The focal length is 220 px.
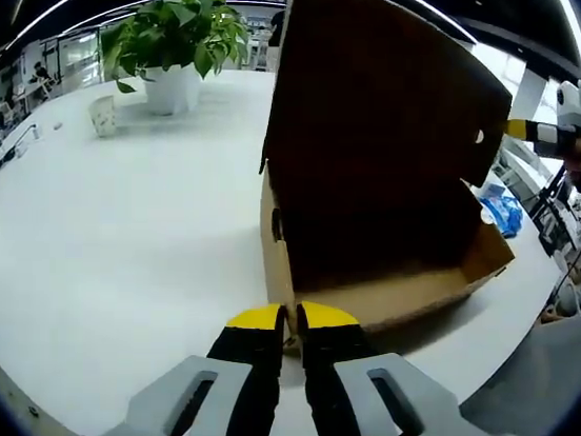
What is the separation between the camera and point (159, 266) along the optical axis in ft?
0.663

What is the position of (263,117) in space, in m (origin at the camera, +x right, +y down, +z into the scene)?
(-0.063, -0.233, 0.478)

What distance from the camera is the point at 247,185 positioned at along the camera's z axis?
309 millimetres

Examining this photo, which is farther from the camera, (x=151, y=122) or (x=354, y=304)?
(x=151, y=122)

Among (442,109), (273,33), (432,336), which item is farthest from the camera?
(273,33)

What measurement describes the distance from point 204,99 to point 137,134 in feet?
0.785

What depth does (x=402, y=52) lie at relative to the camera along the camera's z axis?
129 mm

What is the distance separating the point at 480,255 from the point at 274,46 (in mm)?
2856

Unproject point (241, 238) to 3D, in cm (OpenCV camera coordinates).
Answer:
(-5.5, 2.3, 24.7)

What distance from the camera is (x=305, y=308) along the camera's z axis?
10.3 cm

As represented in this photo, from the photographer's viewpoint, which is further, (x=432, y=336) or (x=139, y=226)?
(x=139, y=226)

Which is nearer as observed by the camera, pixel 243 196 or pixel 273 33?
pixel 243 196

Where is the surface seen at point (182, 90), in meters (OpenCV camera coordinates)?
(-0.247, -0.285, 0.399)

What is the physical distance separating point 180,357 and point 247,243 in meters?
0.142

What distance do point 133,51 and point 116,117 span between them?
9.64 inches

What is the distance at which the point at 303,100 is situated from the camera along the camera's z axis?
0.159 metres

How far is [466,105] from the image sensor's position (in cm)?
16.4

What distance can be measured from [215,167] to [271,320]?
0.282m

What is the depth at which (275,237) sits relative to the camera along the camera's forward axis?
0.477 ft

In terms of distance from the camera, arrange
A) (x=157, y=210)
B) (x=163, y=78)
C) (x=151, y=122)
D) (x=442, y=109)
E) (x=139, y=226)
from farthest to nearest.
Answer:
(x=151, y=122) → (x=163, y=78) → (x=157, y=210) → (x=139, y=226) → (x=442, y=109)

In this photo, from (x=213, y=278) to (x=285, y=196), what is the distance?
0.371ft

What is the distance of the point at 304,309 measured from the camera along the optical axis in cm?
10.2

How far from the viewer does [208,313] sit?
18.3cm
